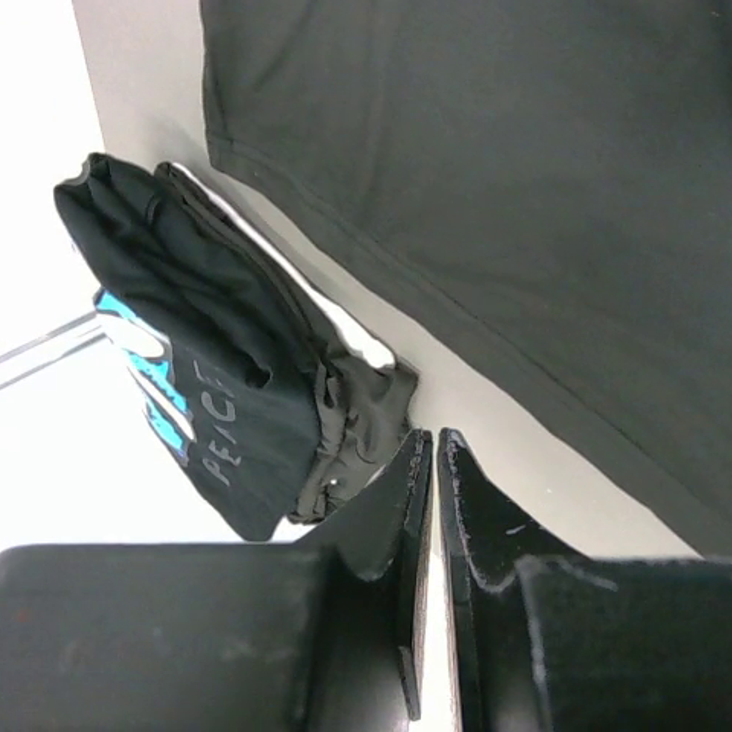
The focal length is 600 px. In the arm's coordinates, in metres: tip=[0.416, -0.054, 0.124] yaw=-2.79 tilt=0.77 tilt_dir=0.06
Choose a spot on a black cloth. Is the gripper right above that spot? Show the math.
Black cloth: at (633, 202)
Going straight down, the gripper lands at: (634, 288)
Gap right in the picture: about -0.006 m
Gap up in the picture: about 0.029 m
Picture right, in the arm's axes = (cos(yaw), sin(yaw)) = (cos(-2.79), sin(-2.79)) = (-0.939, -0.344)
Picture up, in the arm's axes = (-sin(yaw), cos(yaw)) = (0.344, -0.939)
Move = gap right * picture right + gap up * picture up = -0.006 * (-0.939, -0.344) + 0.029 * (0.344, -0.939) = (0.016, -0.025) m
Goal = tip + move = (0.416, -0.054) + (0.016, -0.025) = (0.432, -0.079) m
Length of the move = sqrt(0.016^2 + (-0.025)^2) = 0.030 m
Lined up (within 0.02 m)? 0.030 >= 0.02, so no
